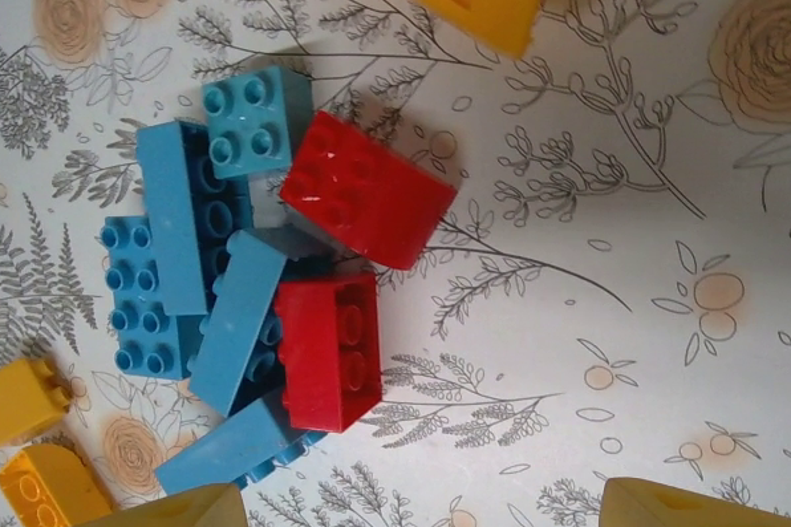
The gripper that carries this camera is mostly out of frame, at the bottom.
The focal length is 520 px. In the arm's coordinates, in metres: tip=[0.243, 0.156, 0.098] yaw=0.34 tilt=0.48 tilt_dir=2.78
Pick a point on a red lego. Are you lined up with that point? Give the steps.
Red lego: at (381, 205)
Where the gripper would land: (514, 379)
Gap right in the picture ≈ -0.037 m
Gap up in the picture ≈ 0.058 m
Picture right, in the arm's axes = (cos(yaw), sin(yaw)) = (cos(0.34), sin(0.34)) = (0.943, 0.333)
Picture up, in the arm's axes = (-sin(yaw), cos(yaw)) = (-0.333, 0.943)
Move = gap right × picture right + gap up × picture up = -0.037 × (0.943, 0.333) + 0.058 × (-0.333, 0.943) = (-0.054, 0.042) m
Goal = tip + move = (0.243, 0.156) + (-0.054, 0.042) = (0.189, 0.198) m
Distance to move = √((-0.054)² + 0.042²) = 0.068 m
Lined up (within 0.02 m)? 0.068 ≥ 0.02, so no
